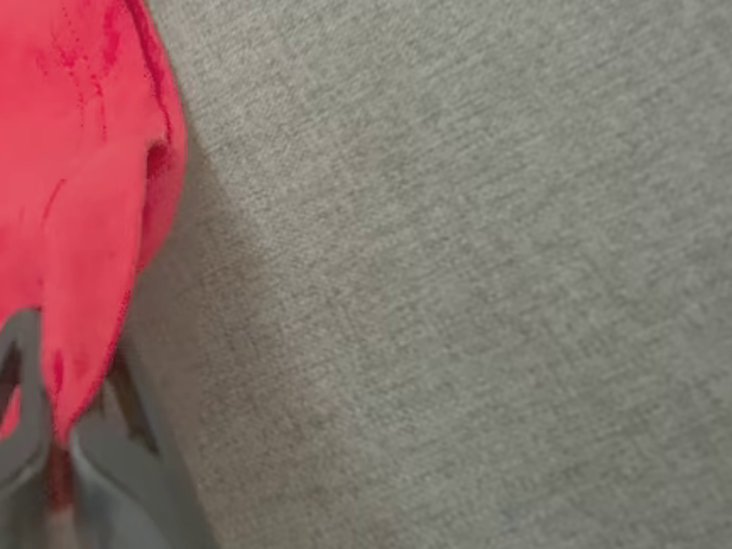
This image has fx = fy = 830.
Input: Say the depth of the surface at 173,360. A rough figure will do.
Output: roughly 6 inches
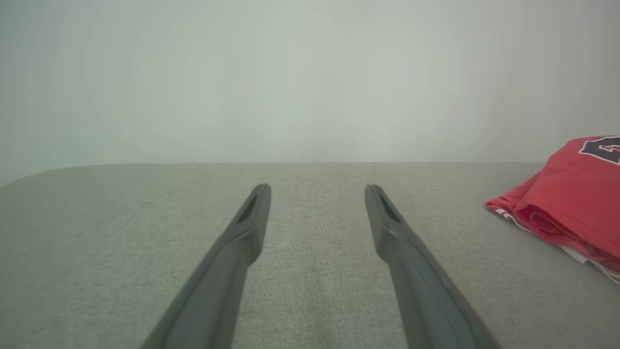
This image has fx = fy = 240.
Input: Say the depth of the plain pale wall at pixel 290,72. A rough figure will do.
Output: roughly 19 inches
